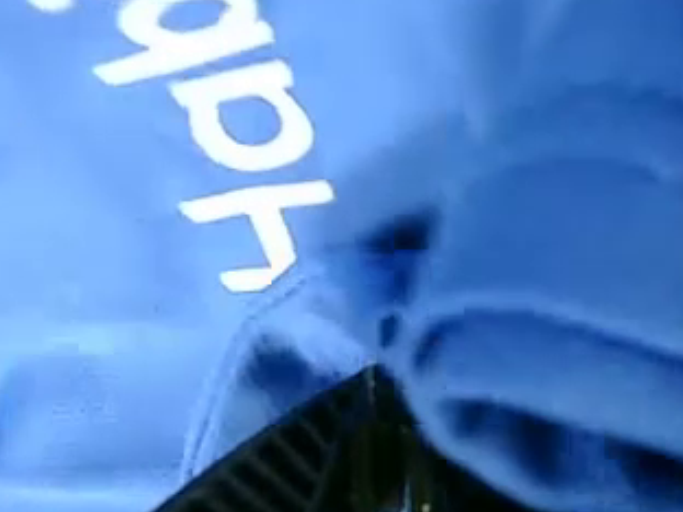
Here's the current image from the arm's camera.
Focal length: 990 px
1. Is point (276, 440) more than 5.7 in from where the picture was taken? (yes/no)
No.
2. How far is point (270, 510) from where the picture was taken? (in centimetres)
10.2 cm.
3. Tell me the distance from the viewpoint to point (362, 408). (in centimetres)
12.2 cm.
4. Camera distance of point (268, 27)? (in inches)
4.6 in.
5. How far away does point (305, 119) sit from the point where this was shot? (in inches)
4.7 in.
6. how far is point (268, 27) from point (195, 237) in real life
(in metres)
0.032 m.
